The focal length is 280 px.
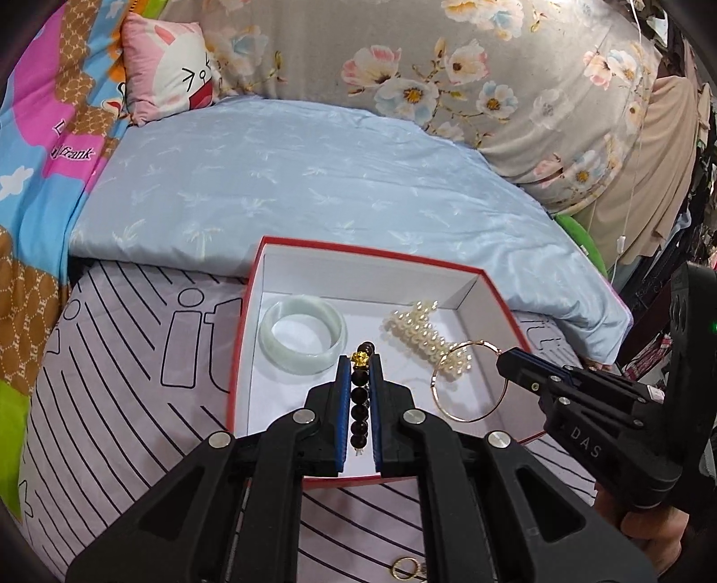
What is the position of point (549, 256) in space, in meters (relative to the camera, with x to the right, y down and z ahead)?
(0.419, -0.076, 0.501)

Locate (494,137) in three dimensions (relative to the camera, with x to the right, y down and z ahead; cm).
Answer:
(53.8, -61.3, 87.5)

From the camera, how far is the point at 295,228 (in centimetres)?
28.7

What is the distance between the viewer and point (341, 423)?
79mm

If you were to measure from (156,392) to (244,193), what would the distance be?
0.25 metres

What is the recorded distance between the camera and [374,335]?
25.9 centimetres

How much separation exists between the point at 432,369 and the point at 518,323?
0.591 ft

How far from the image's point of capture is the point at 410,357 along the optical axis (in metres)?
0.25

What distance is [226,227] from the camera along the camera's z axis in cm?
25.3

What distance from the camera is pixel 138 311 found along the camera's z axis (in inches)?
7.54

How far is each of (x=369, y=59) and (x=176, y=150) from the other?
69.3cm

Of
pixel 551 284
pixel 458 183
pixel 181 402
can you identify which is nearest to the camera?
pixel 181 402

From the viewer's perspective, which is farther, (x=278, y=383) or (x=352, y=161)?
(x=352, y=161)

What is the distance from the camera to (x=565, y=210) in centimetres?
93.5

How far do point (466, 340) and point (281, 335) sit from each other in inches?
7.69

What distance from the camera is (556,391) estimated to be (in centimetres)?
11.1

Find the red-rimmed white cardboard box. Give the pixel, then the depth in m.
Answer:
(466, 274), 0.278 m

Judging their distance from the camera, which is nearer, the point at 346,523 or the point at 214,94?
the point at 346,523

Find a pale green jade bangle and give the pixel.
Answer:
(303, 334)

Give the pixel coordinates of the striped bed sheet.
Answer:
[117, 359]
